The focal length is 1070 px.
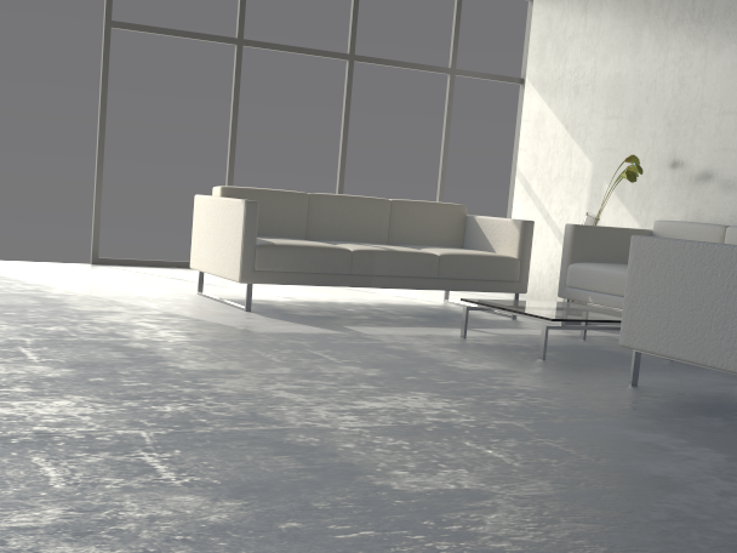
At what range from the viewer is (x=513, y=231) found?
6.58m

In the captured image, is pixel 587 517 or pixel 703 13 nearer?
pixel 587 517

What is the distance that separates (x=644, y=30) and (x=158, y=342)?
14.0 feet

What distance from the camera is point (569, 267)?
6.42 metres

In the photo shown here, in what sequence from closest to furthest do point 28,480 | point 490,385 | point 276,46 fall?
1. point 28,480
2. point 490,385
3. point 276,46

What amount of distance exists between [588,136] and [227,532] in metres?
6.01

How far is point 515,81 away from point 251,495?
7.60 m

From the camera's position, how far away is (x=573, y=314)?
16.7 ft

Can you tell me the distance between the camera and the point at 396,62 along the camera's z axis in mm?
8867

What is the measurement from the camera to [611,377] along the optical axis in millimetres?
4496

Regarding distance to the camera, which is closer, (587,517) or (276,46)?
(587,517)

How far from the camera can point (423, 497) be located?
2.43 metres

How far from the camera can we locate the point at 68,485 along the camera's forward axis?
2.25m

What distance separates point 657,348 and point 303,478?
205 centimetres

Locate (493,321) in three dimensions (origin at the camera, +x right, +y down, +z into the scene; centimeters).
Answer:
(72, 26, 625)

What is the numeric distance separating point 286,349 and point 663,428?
162 cm

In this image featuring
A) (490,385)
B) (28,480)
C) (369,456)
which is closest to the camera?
(28,480)

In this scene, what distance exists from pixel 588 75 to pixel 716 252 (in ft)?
13.0

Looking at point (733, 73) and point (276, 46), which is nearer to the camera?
point (733, 73)

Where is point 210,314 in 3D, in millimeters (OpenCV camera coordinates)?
(-808, 195, 5445)

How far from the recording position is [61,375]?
11.4ft

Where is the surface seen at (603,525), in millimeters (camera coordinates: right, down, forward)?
(505, 539, 2341)

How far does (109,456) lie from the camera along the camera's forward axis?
2.52 metres
